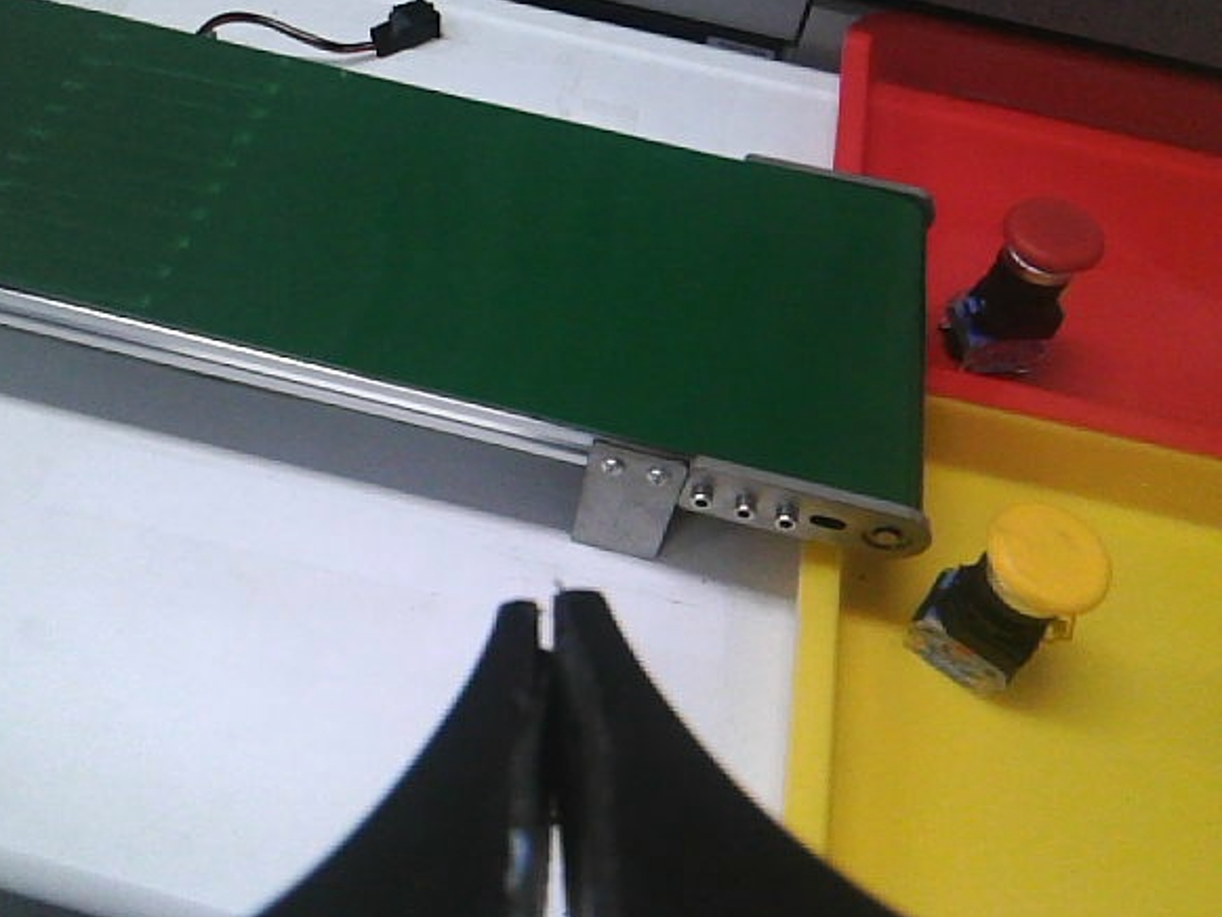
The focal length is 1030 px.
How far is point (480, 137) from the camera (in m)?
0.42
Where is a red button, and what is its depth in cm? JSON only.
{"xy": [1056, 238], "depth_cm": 39.9}
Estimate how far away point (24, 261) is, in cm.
36.2
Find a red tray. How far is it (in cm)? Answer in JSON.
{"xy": [985, 118], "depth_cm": 56.0}
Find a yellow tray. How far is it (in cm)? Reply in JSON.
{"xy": [1061, 798], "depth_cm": 35.3}
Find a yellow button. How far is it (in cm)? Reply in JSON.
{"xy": [1046, 560], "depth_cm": 31.8}
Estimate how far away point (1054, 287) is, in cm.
40.5
